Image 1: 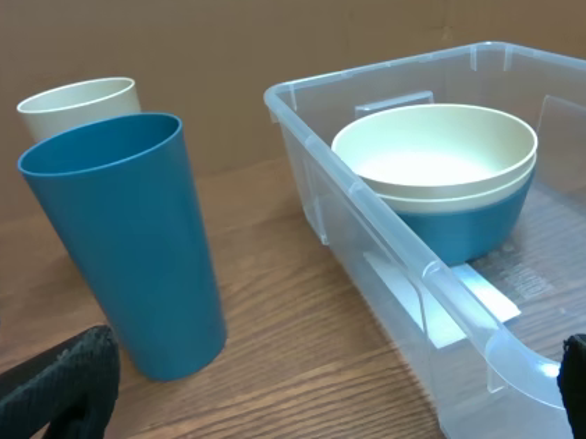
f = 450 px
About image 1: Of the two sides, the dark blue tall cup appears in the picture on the left.
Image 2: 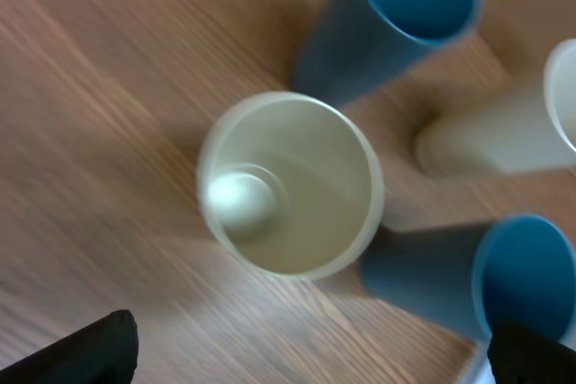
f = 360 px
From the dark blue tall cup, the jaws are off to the left as seen in the photo.
